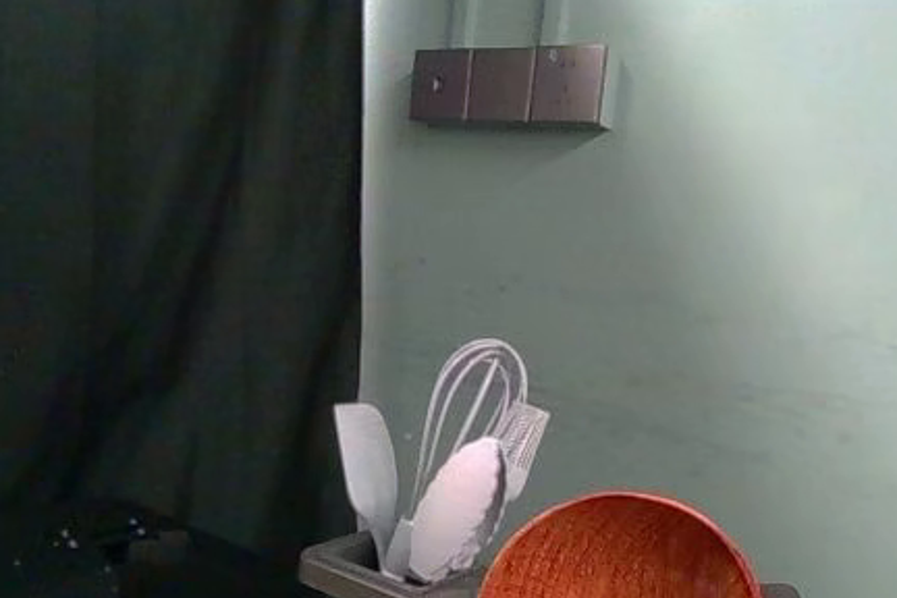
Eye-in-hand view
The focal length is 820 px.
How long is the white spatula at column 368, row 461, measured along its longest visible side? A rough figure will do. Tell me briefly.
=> 3 inches, roughly.
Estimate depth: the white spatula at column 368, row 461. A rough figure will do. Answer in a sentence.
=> Its depth is about 17 inches.
